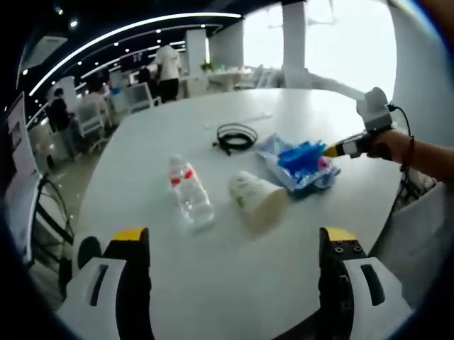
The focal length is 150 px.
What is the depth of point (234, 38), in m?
3.588
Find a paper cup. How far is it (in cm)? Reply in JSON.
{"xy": [257, 200], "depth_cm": 20.3}
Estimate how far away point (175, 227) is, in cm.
22.5
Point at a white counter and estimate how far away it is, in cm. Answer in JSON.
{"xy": [298, 106], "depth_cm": 74.7}
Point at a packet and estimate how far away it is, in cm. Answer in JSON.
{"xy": [298, 164], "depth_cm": 29.2}
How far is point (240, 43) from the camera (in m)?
3.466
